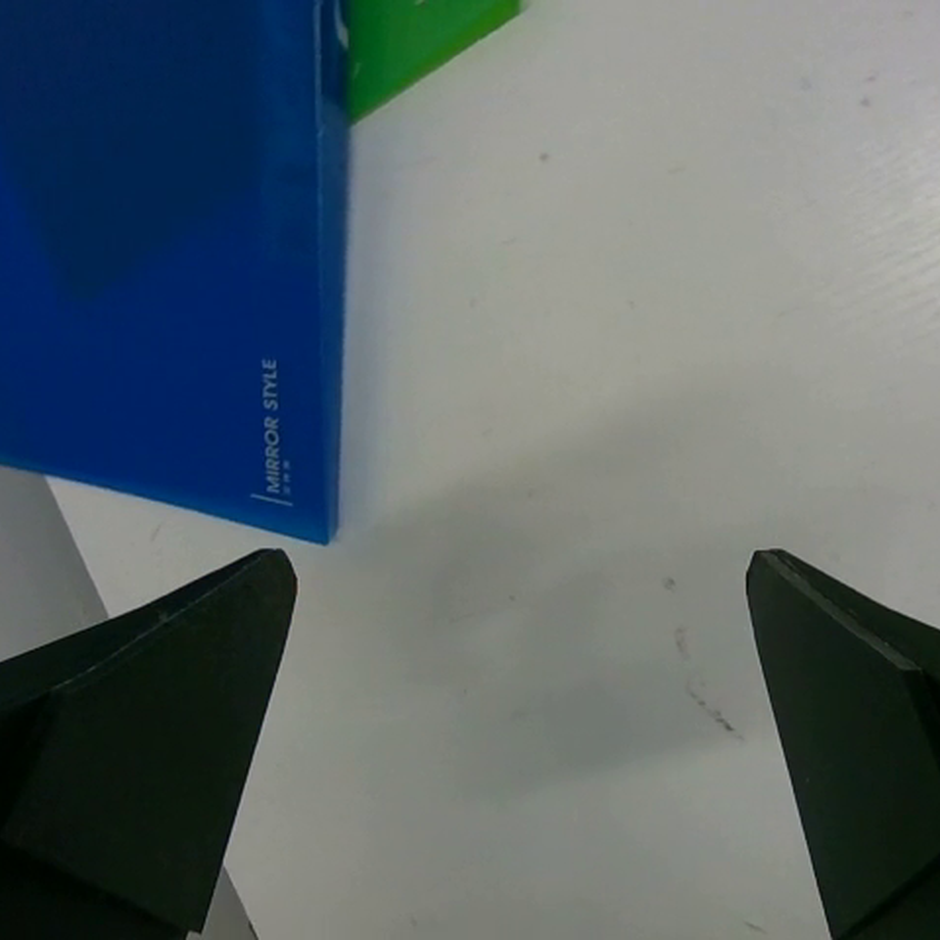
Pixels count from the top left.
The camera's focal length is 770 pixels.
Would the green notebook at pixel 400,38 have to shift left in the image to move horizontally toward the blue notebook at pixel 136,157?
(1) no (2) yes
2
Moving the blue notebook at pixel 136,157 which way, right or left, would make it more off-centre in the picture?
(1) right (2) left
2
